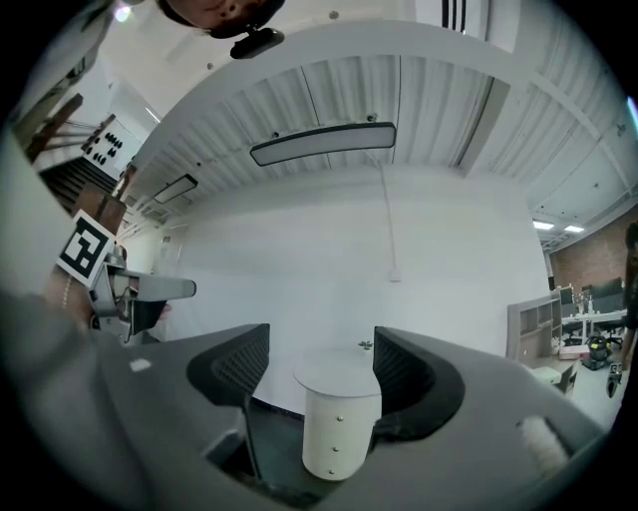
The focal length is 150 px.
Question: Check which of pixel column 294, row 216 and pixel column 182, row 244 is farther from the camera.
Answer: pixel column 182, row 244

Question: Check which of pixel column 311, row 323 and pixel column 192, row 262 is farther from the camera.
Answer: pixel column 192, row 262

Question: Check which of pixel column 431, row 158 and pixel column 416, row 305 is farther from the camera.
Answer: pixel column 431, row 158

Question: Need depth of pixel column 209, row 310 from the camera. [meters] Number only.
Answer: 1.37

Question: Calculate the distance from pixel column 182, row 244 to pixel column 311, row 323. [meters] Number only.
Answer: 2.36

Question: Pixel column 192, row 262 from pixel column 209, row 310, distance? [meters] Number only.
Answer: 0.78

